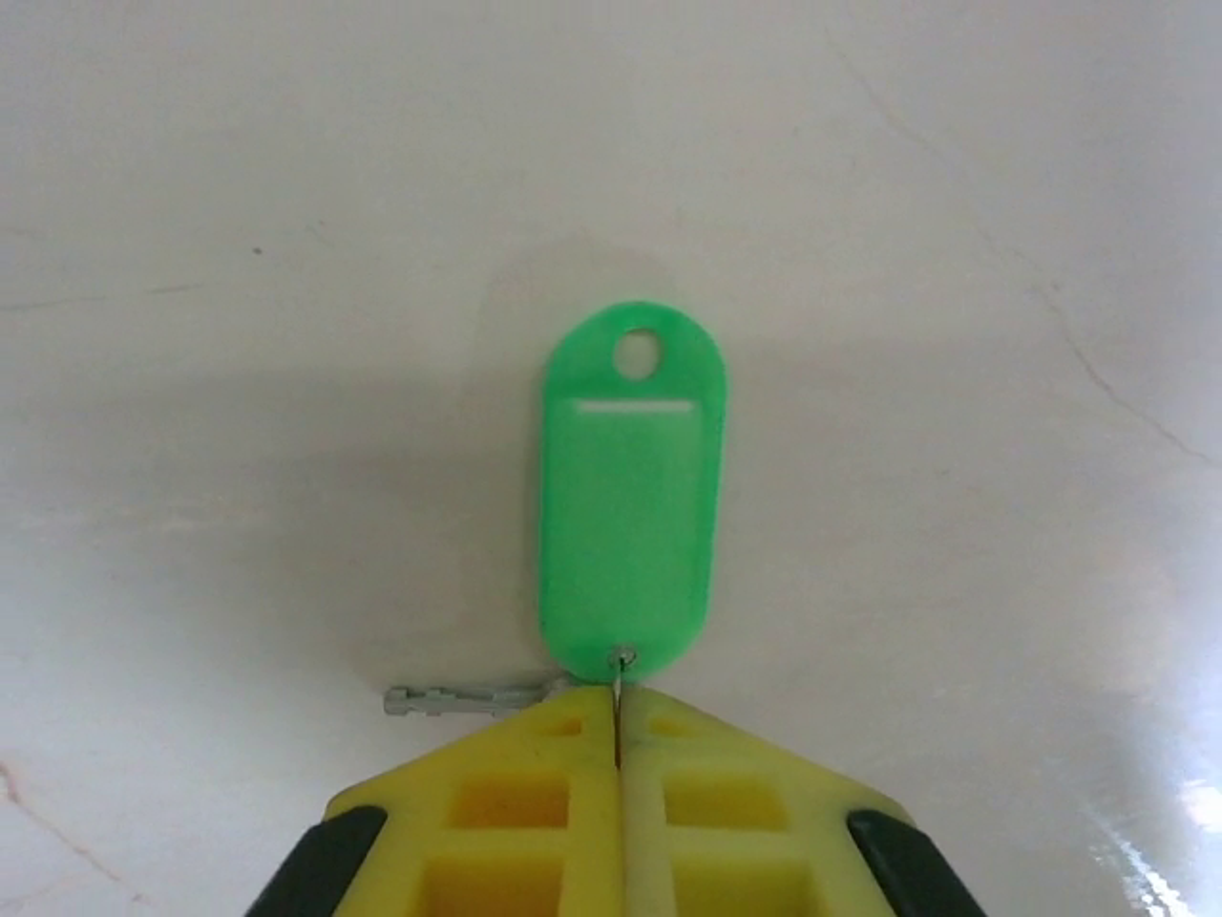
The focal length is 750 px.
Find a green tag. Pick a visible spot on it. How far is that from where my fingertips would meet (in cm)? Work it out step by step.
Where the fingertips would meet: pixel (618, 726), depth ≈ 9.4 cm
Green tag: pixel (631, 444), depth ≈ 9.0 cm
Ahead = object depth − fingertip depth = 9.0 − 9.4 = -0.4 cm
Right of the fingertips ≈ 0.1 cm
Down from the fingertips ≈ -3.5 cm
Total distance = √(ahead² + right² + down²) = √((-0.4)² + 0.1² + (-3.5)²) = 3.5 cm
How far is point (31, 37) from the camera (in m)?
0.067
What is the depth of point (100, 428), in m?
0.082
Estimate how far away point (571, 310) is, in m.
0.086
